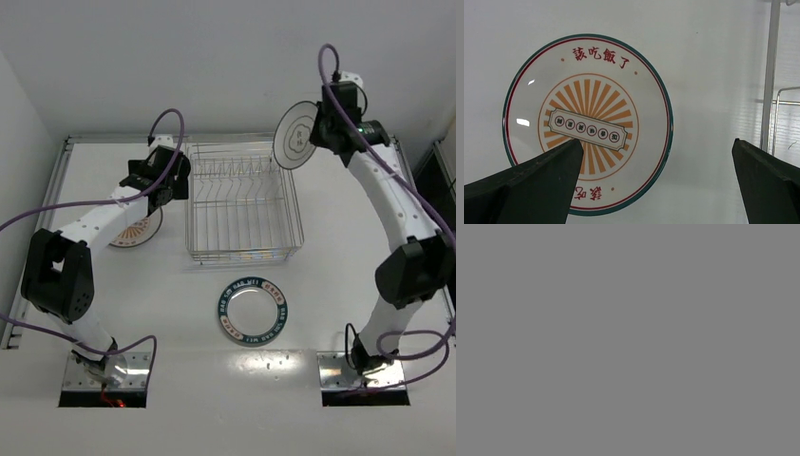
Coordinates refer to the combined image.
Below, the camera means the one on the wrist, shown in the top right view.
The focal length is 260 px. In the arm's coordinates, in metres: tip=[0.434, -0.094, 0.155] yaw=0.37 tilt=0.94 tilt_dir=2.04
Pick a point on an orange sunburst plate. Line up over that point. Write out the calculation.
Orange sunburst plate: at (586, 123)
Where the gripper would land: (677, 138)
Offset right in the image ≈ -0.106 m
Offset up in the image ≈ 0.019 m
Image right, in the arm's axes = (cos(yaw), sin(yaw)) = (cos(0.37), sin(0.37)) = (0.932, 0.362)
Image up, in the arm's axes = (-sin(yaw), cos(yaw)) = (-0.362, 0.932)
Move = offset right × image right + offset up × image up = -0.106 × (0.932, 0.362) + 0.019 × (-0.362, 0.932) = (-0.106, -0.021) m
Goal = tip + move = (0.434, -0.094) + (-0.106, -0.021) = (0.328, -0.115) m
Length of the move = √((-0.106)² + (-0.021)²) = 0.108 m
Lined up before moving (within 0.02 m)? 0.108 ≥ 0.02, so no
